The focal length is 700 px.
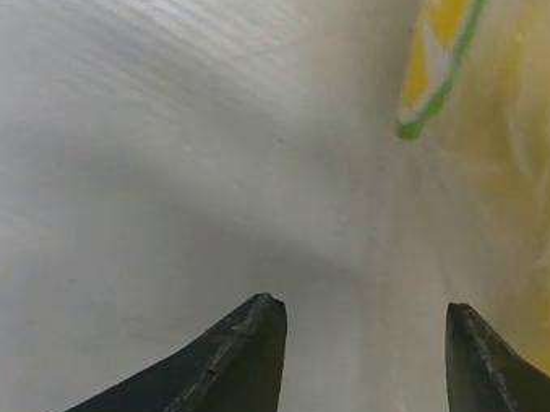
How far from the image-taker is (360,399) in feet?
0.69

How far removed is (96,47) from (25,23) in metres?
0.01

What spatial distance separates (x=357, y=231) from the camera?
0.645ft

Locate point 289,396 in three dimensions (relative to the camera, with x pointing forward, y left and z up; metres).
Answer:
(0.202, -0.005, -0.055)

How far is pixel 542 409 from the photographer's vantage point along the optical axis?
8.2cm

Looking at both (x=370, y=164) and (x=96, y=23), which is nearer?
(x=96, y=23)

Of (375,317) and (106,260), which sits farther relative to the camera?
(375,317)

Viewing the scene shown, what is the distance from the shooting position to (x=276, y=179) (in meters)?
0.19

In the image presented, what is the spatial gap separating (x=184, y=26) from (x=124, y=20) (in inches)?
0.53

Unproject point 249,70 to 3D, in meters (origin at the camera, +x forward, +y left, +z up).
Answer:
(0.179, 0.006, 0.033)

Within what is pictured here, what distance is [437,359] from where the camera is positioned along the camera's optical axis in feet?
0.70

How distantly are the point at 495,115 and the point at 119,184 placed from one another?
0.10 meters

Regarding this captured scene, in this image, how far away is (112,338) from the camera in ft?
0.60

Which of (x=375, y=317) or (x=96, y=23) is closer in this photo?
(x=96, y=23)

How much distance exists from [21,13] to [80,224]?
0.159 ft

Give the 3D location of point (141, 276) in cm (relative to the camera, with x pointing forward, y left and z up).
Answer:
(18.3, 3.2, -1.8)

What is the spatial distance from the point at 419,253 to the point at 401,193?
20 mm

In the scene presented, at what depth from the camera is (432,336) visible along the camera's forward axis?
211 mm

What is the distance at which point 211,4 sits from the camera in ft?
0.57

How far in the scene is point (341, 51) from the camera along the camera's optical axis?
0.604ft

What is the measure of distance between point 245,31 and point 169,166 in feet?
0.12
